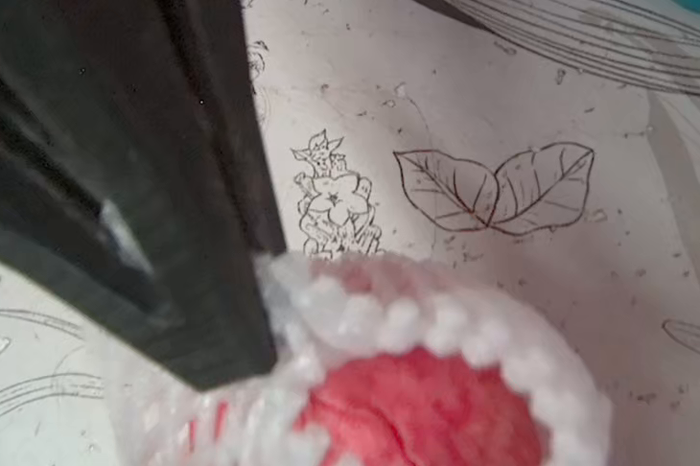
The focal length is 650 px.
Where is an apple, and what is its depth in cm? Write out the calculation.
Position in the image: (419, 425)
Endpoints: (329, 444), (529, 405)
Apparent span = √((529 − 329)² + (444 − 405)²) = 204 px
Real span ≈ 2.7 cm
Depth = focal length × real span / apparent span = 650 × 2.7 / 204 = 8.6 cm
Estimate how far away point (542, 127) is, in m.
0.222
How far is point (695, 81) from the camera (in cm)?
22.1
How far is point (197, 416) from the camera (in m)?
0.092
